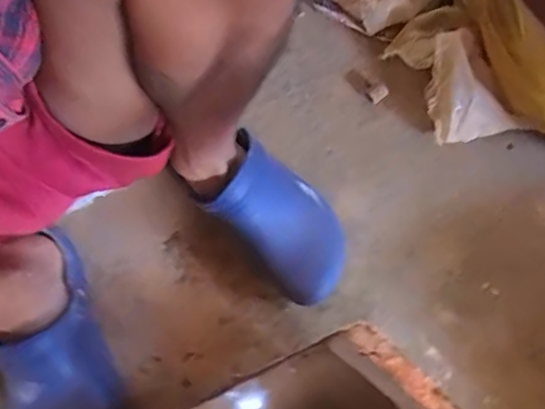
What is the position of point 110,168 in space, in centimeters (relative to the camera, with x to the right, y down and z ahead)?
(-16.1, -3.6, 49.8)

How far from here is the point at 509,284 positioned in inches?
23.91

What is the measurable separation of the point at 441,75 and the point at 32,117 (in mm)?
444

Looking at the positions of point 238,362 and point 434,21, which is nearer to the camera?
point 238,362

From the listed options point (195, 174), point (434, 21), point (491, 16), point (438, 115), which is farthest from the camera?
point (434, 21)

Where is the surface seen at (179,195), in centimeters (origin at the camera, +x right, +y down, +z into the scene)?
(-11.2, -1.0, 60.3)

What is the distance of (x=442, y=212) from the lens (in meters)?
0.622

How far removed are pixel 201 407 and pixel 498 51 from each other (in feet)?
1.641

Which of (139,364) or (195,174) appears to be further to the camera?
(139,364)

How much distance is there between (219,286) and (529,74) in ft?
1.377

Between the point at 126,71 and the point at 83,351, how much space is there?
0.327 metres

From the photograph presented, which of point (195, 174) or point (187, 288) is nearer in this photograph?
point (195, 174)

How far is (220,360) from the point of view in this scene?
1.900 feet

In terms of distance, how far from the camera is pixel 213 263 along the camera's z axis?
0.596 m

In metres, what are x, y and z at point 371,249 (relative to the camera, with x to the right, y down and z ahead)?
(0.121, 0.055, 0.613)

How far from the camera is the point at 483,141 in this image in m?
0.628

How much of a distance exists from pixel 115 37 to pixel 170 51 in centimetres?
3.8

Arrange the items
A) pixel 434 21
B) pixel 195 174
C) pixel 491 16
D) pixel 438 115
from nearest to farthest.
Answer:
pixel 195 174, pixel 491 16, pixel 438 115, pixel 434 21

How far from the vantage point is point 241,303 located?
589 millimetres

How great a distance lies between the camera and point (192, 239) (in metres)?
0.600

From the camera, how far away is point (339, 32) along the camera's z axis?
0.655m

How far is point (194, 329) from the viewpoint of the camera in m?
0.586

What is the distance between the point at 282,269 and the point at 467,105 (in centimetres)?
28.9
